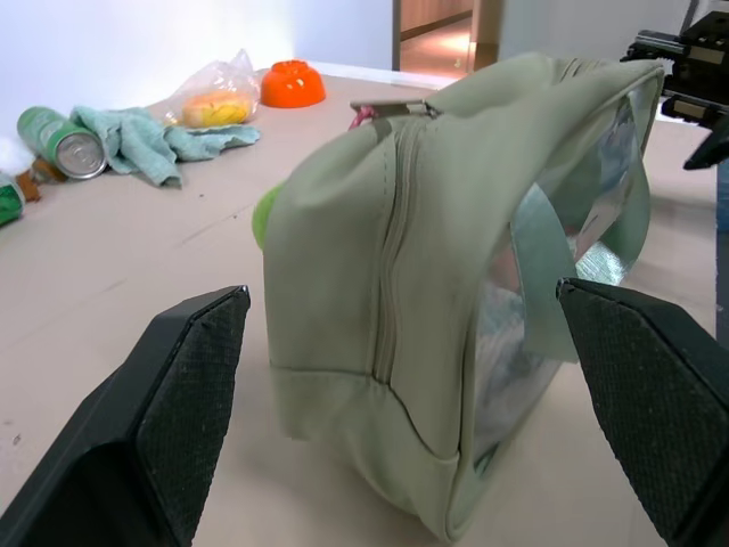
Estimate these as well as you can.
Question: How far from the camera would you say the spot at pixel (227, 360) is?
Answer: The estimated depth of the spot at pixel (227, 360) from the camera is 8.8 centimeters.

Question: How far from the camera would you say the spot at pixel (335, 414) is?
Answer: The estimated depth of the spot at pixel (335, 414) from the camera is 16.9 centimeters.

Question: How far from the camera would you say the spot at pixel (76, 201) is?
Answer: The estimated depth of the spot at pixel (76, 201) from the camera is 45.4 centimeters.

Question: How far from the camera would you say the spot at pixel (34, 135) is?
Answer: The estimated depth of the spot at pixel (34, 135) from the camera is 49.7 centimeters.

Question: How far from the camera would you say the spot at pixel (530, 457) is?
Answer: The estimated depth of the spot at pixel (530, 457) from the camera is 20.7 centimeters.

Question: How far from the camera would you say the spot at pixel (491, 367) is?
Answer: The estimated depth of the spot at pixel (491, 367) from the camera is 15.2 centimeters.

